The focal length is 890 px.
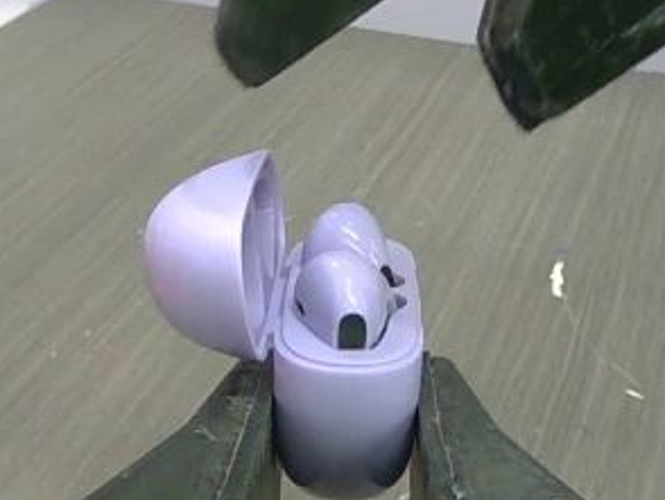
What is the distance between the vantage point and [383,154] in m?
0.60

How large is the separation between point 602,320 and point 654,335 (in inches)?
1.07

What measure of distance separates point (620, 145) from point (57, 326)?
38.3 cm

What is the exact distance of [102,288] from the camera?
0.50 m

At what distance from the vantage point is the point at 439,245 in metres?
0.52

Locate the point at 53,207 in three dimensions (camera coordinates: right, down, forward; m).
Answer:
(-0.178, -0.027, 0.571)

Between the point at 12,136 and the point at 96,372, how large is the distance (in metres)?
0.27

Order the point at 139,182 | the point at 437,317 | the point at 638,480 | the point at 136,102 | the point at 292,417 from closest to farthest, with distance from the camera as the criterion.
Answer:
1. the point at 292,417
2. the point at 638,480
3. the point at 437,317
4. the point at 139,182
5. the point at 136,102

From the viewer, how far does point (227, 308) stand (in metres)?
0.11

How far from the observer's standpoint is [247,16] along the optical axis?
0.17 metres

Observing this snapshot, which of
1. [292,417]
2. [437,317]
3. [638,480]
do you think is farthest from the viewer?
[437,317]

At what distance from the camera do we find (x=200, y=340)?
4.57 inches

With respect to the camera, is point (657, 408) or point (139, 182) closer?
point (657, 408)

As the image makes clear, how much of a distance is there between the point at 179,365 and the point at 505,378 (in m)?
0.16

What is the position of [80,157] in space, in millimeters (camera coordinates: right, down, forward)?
(-174, -64, 620)

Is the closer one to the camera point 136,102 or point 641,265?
point 641,265

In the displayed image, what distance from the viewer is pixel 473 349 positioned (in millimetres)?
449

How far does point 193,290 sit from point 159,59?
0.67 m

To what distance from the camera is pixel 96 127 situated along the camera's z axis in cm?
65.5

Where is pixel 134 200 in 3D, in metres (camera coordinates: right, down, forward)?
(-0.127, -0.032, 0.574)

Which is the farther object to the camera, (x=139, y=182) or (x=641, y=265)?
(x=139, y=182)

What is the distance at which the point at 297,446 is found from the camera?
117 millimetres
